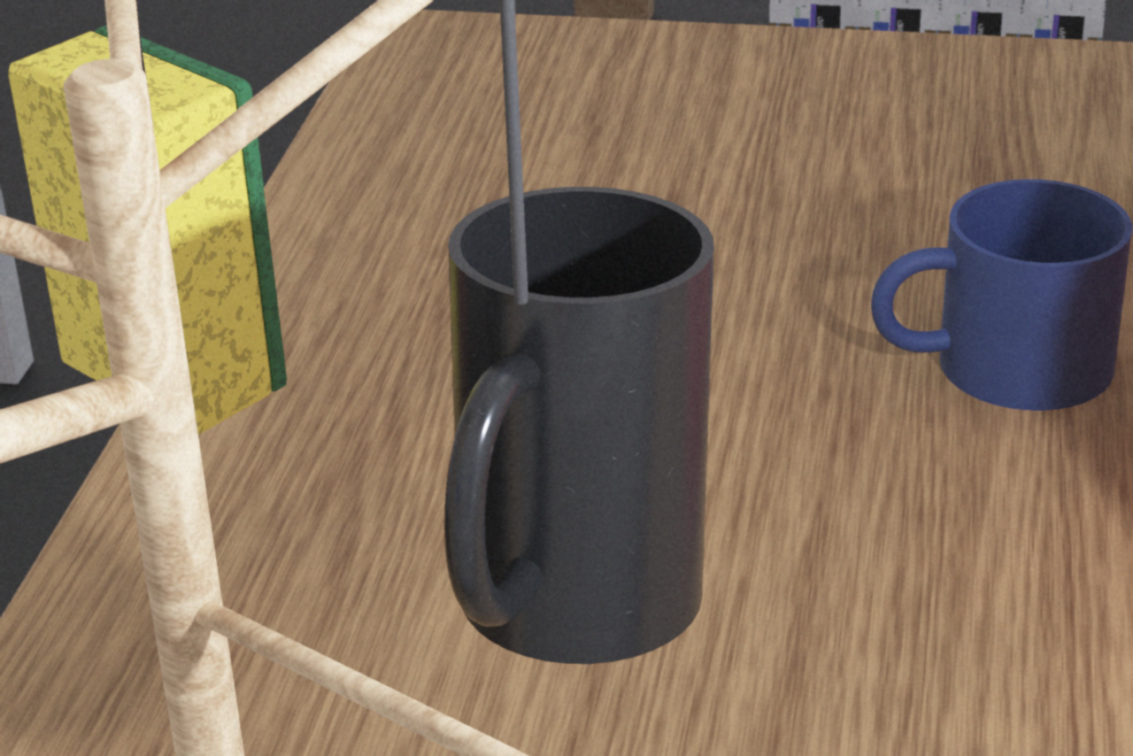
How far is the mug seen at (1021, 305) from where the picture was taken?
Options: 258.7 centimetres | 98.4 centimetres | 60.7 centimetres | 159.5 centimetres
98.4 centimetres
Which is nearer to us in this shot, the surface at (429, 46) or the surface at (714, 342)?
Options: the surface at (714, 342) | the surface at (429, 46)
the surface at (714, 342)
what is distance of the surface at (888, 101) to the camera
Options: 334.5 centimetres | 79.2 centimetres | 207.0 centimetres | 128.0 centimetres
128.0 centimetres
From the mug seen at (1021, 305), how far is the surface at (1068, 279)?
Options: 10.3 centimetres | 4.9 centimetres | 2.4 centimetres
2.4 centimetres
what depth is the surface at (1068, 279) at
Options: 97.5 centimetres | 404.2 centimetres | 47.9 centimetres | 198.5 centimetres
97.5 centimetres
